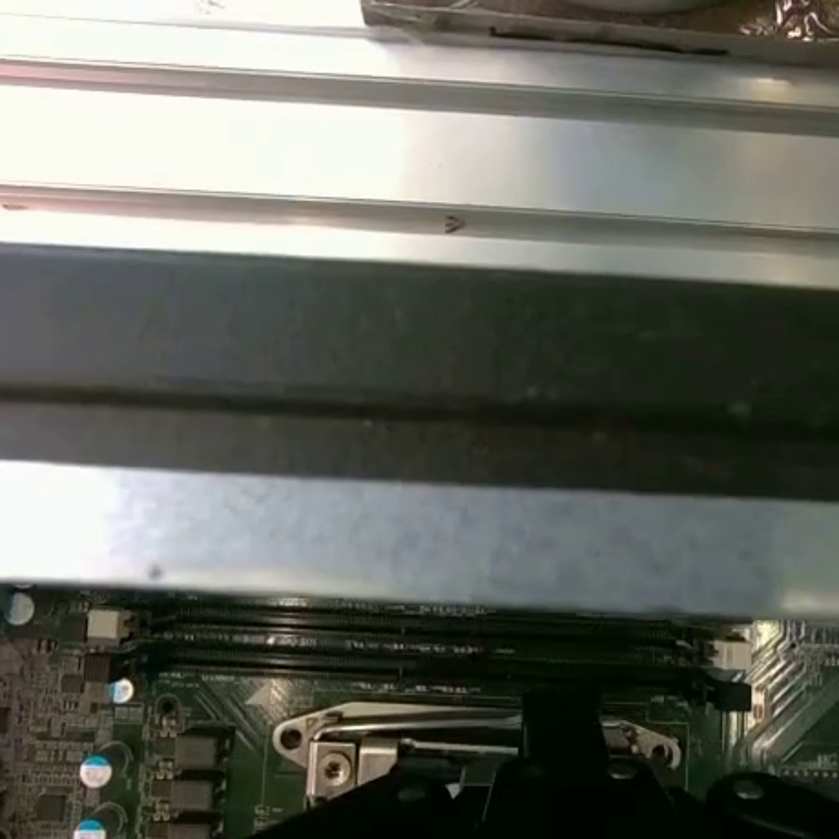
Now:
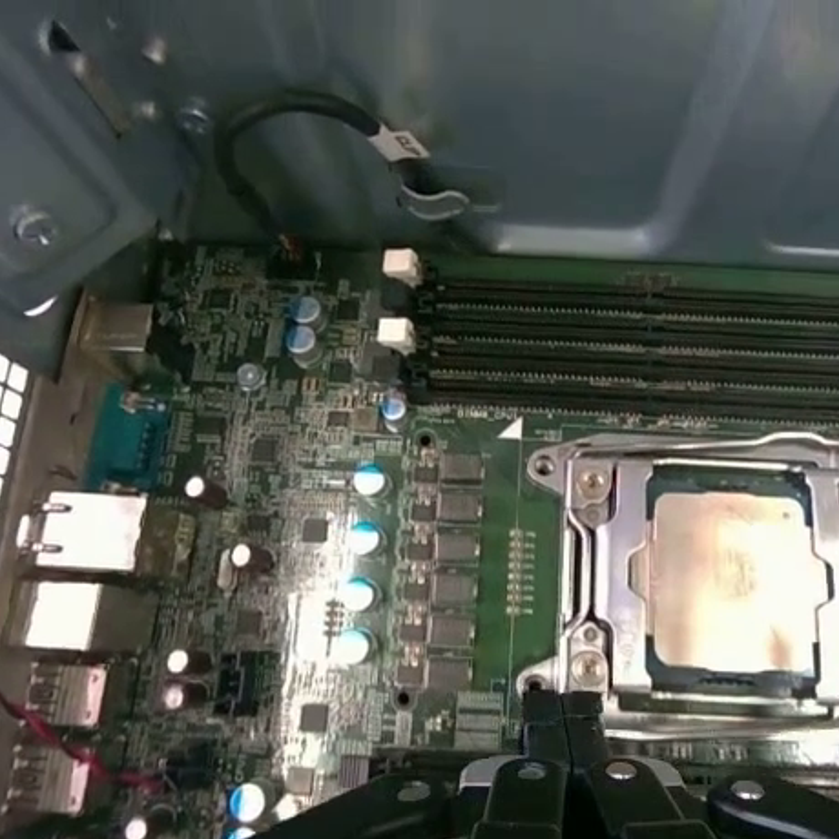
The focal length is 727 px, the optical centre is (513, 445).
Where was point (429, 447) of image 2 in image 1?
[171, 716]
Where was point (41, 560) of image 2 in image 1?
out of view
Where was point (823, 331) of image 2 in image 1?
hidden
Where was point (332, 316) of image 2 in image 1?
hidden
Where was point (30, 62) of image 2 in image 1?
out of view
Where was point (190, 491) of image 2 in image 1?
out of view
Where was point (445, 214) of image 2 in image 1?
hidden
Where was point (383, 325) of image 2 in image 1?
[94, 619]
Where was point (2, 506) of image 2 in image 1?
out of view
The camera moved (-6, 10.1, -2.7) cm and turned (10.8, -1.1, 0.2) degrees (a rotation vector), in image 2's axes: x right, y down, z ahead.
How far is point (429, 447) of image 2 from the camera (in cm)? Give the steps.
Match in image 1: (171, 716)
Lens distortion: small
Without the rotation = (171, 716) rotated by (-10.8, 1.1, -0.2) degrees = (158, 884)
Parallax in y = 884 - 447 = 437 px
Pixels from centre = 884 - 445 = 439 px
Depth = (focal length * move down - pixels from centre * move ahead) / parallax = (727 * 10.1 - 439 * (-2.7)) / 437 = (7342.7 - (-1185.3)) / 437 = 8528 / 437 = 19.5 cm
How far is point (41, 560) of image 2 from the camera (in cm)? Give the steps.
Match in image 1: out of view, so can't triangulate
Estimated depth: about 15.6 cm
